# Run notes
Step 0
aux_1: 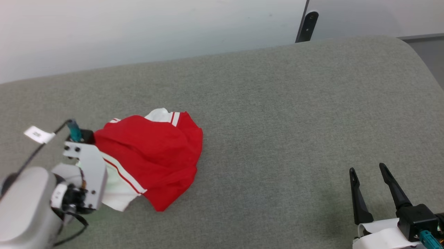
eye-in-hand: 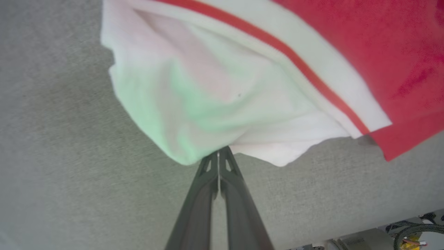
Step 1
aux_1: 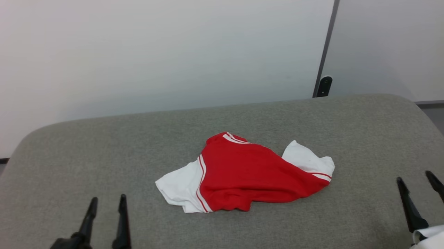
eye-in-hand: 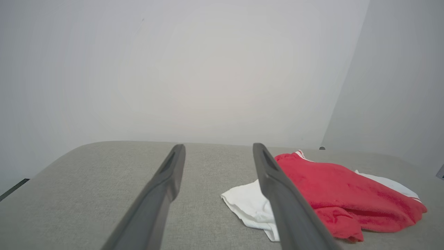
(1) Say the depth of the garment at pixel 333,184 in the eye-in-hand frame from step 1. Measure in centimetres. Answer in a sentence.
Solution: The camera is 29.0 centimetres from the garment at pixel 333,184 in the eye-in-hand frame from step 1.
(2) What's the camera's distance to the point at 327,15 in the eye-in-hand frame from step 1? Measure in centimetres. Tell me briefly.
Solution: 57.2 centimetres.
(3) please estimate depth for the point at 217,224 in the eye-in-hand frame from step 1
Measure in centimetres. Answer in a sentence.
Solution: The point at 217,224 in the eye-in-hand frame from step 1 sits about 25.6 centimetres away.
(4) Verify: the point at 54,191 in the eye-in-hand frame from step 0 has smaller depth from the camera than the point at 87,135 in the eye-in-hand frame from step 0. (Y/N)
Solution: N.
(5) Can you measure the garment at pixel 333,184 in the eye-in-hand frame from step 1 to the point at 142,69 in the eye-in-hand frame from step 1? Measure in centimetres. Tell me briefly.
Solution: About 63.1 centimetres.
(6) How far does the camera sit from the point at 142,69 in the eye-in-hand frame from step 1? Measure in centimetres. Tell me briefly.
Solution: About 58.4 centimetres.
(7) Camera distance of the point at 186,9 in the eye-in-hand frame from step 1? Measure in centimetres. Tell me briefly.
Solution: Looks like 52.9 centimetres.
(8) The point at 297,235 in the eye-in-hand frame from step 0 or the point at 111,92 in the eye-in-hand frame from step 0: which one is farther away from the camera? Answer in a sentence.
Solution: The point at 297,235 in the eye-in-hand frame from step 0 is farther.
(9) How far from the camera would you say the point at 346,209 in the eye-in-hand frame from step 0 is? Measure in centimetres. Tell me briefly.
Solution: Approximately 15.6 centimetres.
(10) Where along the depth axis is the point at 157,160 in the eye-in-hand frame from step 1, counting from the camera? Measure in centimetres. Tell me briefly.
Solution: 39.8 centimetres, roughly.
